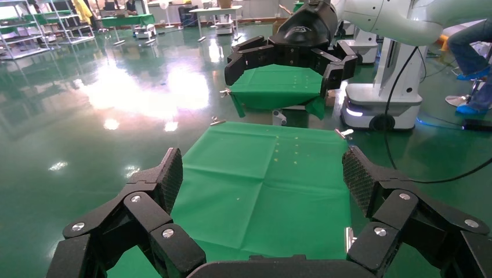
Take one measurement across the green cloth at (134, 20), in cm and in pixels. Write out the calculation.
Actual size ≈ 140.2 cm
Opposite edges: (102, 23), (154, 19)
Apparent size = sqrt((154 - 102)^2 + (23 - 19)^2) = 52 px
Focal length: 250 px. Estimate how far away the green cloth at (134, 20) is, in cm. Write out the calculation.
Distance from the camera = focal length * actual size / apparent size = 250 * 140.2 / 52 = 674.0 cm
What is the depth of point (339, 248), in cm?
63.4
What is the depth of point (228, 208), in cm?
73.9
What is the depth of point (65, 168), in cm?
219.3
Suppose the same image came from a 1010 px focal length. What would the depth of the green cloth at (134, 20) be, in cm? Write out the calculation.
Distance from the camera = focal length * actual size / apparent size = 1010 * 140.2 / 52 = 2723.1 cm
